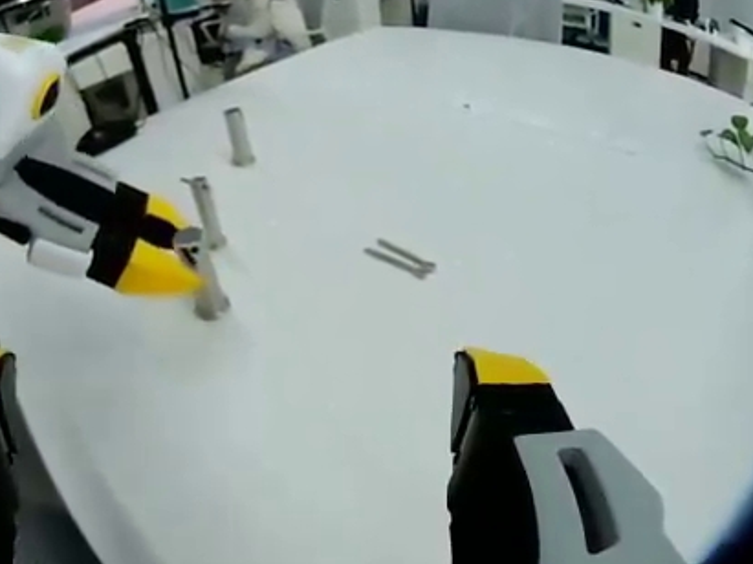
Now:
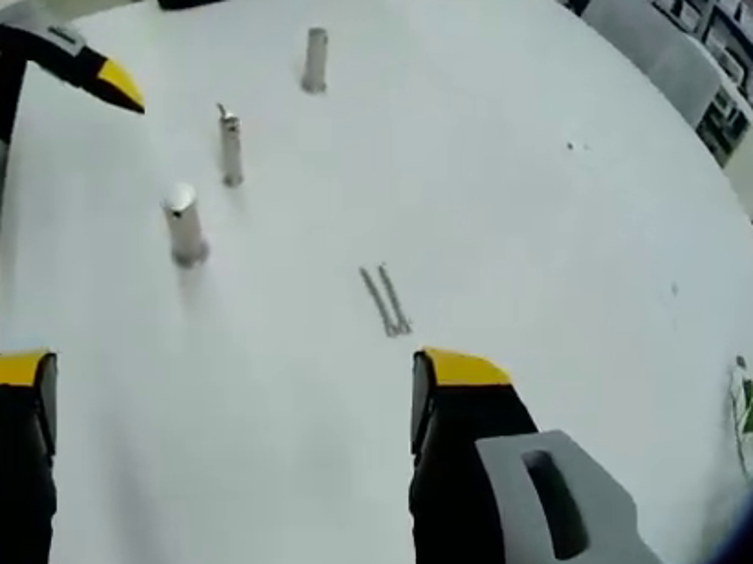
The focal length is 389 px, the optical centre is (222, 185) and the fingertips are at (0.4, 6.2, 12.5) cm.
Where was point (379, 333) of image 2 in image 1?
[406, 280]
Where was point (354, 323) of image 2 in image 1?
[380, 286]
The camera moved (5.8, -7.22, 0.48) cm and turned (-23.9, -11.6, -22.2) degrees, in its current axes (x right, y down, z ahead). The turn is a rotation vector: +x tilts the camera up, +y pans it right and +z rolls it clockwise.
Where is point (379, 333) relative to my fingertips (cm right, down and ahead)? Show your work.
Same point in image 1: (406, 280)
Lens distortion: large, but it has little effect on this depth
Corrected for the turn = (406, 280) rotated by (23.9, 11.6, 22.2) degrees = (476, 203)
Shift in y = 203 − 333 = -130 px
Pixels from centre = 203 − 185 = 18 px
Depth = (focal length × move down − pixels from centre × move ahead) ÷ shift = (389 × (-7.22) − 18 × 0.48) ÷ (-130) = (-2808.58 − 8.64) ÷ (-130) = -2817.22 ÷ (-130) = 21.7 cm
Right of the camera ≈ 9.8 cm
Down from the camera ≈ 9.3 cm
From the fingertips = (right, down, depth) − fingertips = (9.8, 9.3, 21.7) − (0.4, 6.2, 12.5) = (9.4, 3.1, 9.2) cm
Is that point where the fingertips would close? no
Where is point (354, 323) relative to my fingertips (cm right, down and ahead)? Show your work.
Same point in image 1: (380, 286)
Lens distortion: large, but it has little effect on this depth
Corrected for the turn = (380, 286) rotated by (23.9, 11.6, 22.2) degrees = (446, 197)
Shift in y = 197 − 323 = -126 px
Pixels from centre = 197 − 185 = 12 px
Depth = (focal length × move down − pixels from centre × move ahead) ÷ shift = (389 × (-7.22) − 12 × 0.48) ÷ (-126) = (-2808.58 − 5.76) ÷ (-126) = -2814.34 ÷ (-126) = 22.3 cm
Right of the camera ≈ 8.3 cm
Down from the camera ≈ 8.7 cm
From the fingertips = (right, down, depth) − fingertips = (8.3, 8.7, 22.3) − (0.4, 6.2, 12.5) = (7.9, 2.5, 9.8) cm
Is that point where the fingertips would close? no
